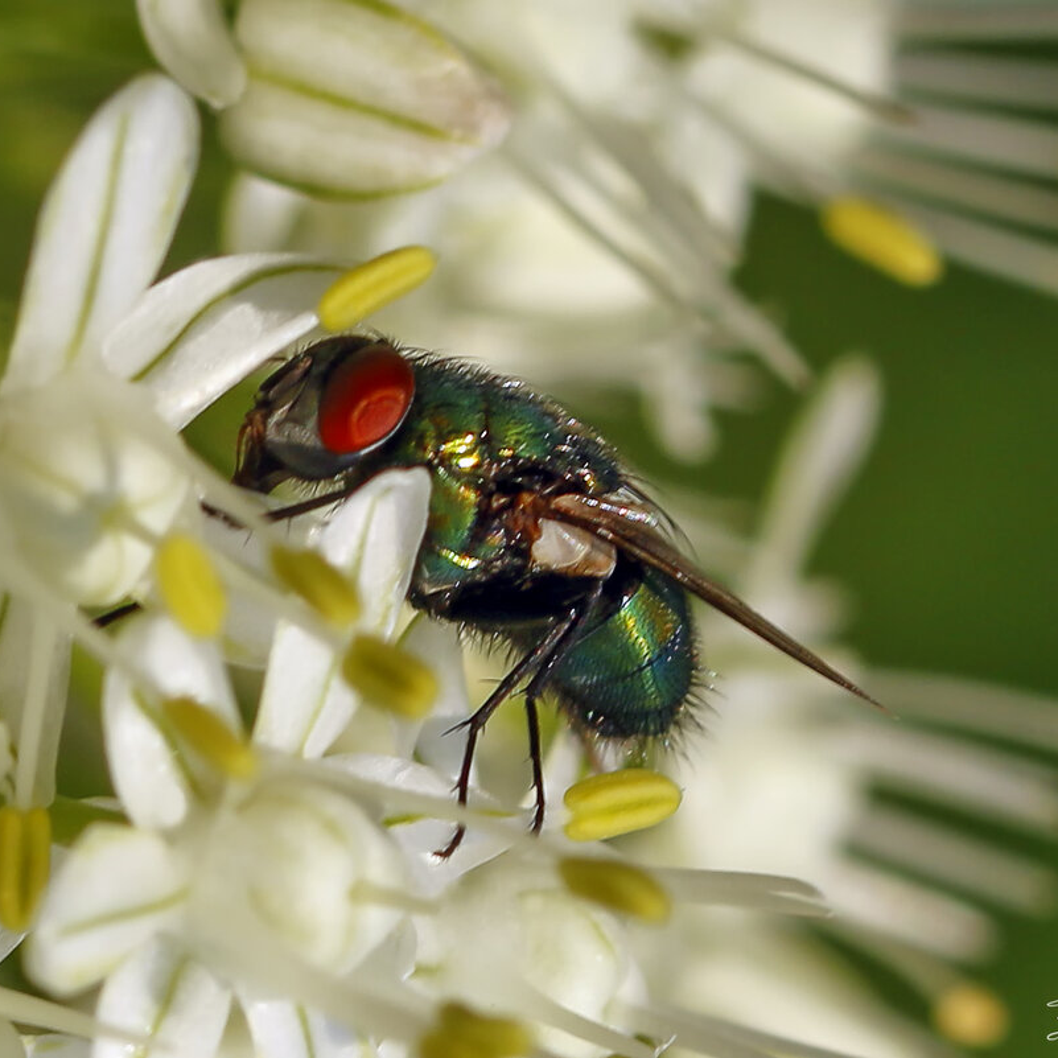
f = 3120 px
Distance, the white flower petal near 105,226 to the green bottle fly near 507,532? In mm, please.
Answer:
~8 mm
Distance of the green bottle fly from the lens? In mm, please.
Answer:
~47 mm
